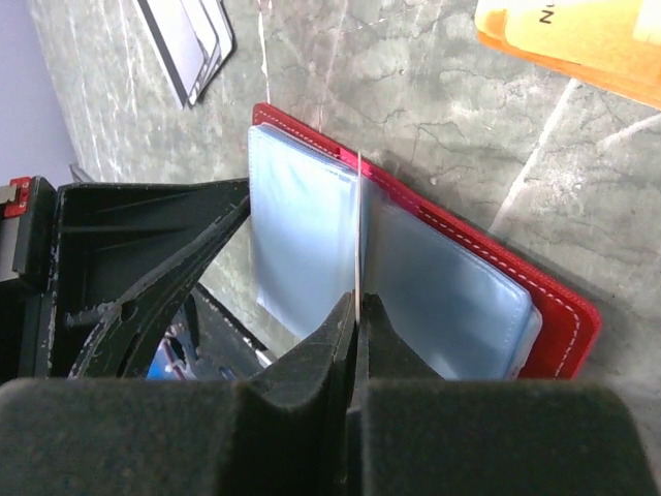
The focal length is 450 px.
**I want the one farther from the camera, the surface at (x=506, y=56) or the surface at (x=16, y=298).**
the surface at (x=16, y=298)

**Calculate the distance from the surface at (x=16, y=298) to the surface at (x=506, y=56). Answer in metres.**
0.184 meters

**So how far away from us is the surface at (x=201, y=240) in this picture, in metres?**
0.206 meters

